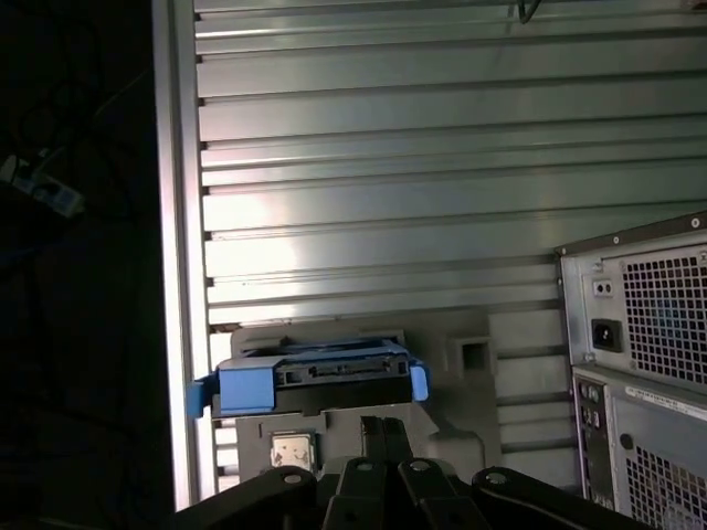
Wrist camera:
Out of pixel 250,395 and pixel 249,195, the one further from the camera is pixel 249,195.
As for pixel 28,189 and pixel 676,51, the farther away is pixel 28,189.
Of pixel 107,347 and pixel 168,247, the one farther from the camera is pixel 107,347.
Pixel 238,120 appears at a camera distance of 0.379 m.
The distance of pixel 238,120 from pixel 168,247 is about 0.125 m.
